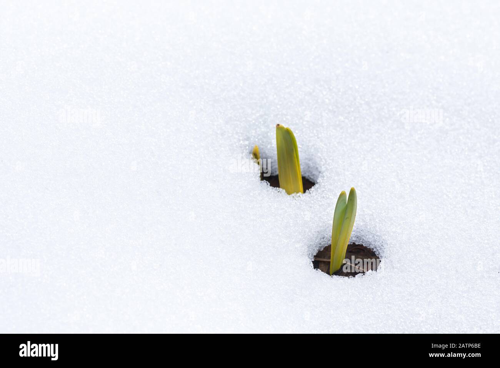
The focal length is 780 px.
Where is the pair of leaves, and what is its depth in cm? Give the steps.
Location: (342, 227)
Endpoints: (331, 274), (352, 187)
Span in the image = √((352 - 331)² + (274 - 187)²) = 89 px
Physical span ≈ 6.0 cm
Distance from the camera = focal length × physical span / span in the image = 780 × 6.0 / 89 = 52.6 cm
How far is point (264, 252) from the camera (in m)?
0.554
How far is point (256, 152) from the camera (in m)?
0.595
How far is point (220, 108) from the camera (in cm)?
61.9
